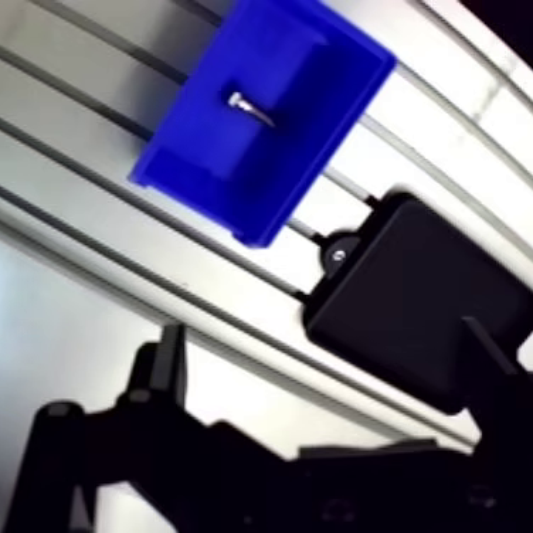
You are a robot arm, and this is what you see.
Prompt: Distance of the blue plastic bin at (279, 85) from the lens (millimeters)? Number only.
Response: 377

